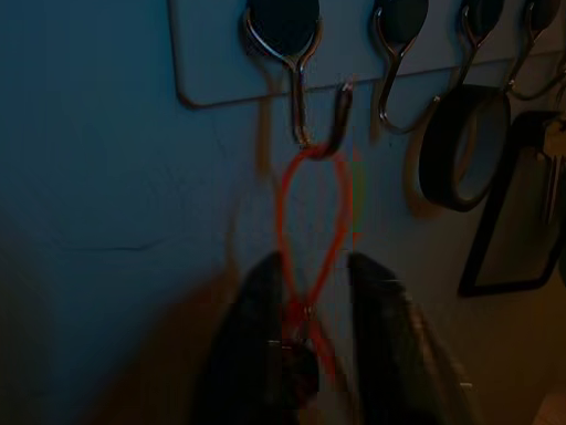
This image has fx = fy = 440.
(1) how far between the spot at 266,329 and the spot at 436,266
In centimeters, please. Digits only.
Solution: 15.0
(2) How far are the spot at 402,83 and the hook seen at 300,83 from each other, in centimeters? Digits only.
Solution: 5.0
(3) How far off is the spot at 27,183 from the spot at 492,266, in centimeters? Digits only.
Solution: 23.1
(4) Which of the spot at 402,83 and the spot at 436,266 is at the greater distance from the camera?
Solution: spot at 436,266
